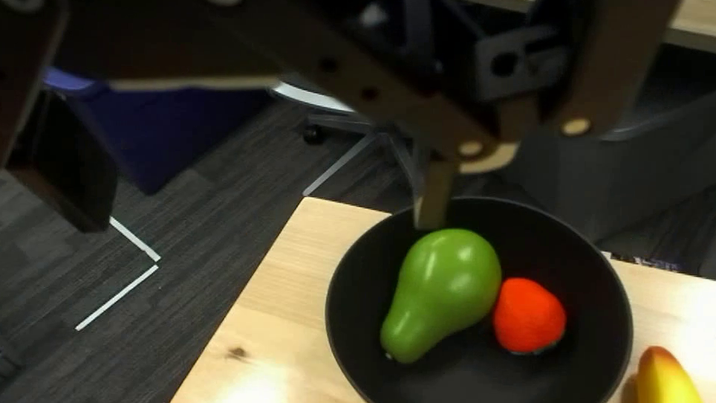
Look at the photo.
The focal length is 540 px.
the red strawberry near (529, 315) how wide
Around 48 millimetres.
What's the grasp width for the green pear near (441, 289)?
Around 64 millimetres.
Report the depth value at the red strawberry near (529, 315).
Around 362 millimetres.
